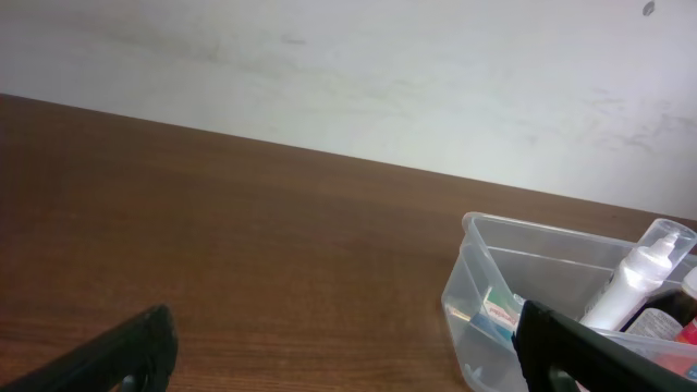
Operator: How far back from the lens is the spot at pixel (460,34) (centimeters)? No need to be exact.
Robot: Roughly 55 cm.
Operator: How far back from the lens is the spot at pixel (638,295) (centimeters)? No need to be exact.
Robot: Roughly 30 cm.
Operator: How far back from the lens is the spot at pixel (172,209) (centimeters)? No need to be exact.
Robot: Roughly 39 cm.
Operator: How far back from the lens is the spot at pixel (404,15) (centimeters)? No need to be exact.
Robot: Roughly 53 cm.
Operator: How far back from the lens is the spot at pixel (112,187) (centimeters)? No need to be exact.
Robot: Roughly 40 cm.
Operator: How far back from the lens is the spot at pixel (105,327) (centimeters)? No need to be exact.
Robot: Roughly 26 cm.
